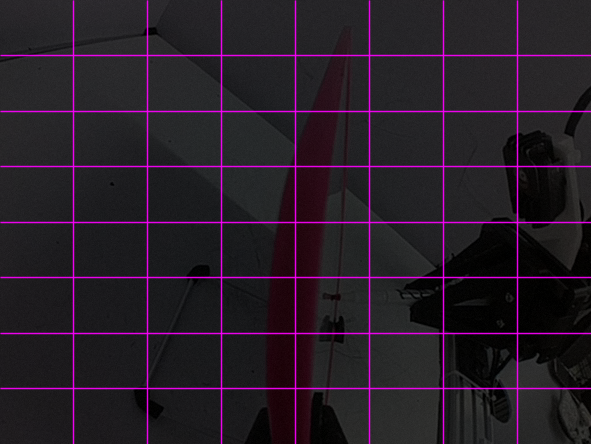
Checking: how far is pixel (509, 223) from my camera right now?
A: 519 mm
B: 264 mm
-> B
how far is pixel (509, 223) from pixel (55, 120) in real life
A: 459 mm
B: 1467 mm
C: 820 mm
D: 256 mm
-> A
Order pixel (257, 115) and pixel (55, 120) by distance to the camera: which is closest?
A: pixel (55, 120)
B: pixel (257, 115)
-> A
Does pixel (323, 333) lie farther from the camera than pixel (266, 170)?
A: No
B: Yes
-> A
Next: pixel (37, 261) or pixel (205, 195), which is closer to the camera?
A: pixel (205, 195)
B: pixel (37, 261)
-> B
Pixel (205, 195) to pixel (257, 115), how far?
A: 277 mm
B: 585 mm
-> A
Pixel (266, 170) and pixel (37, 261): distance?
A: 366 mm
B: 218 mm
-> A
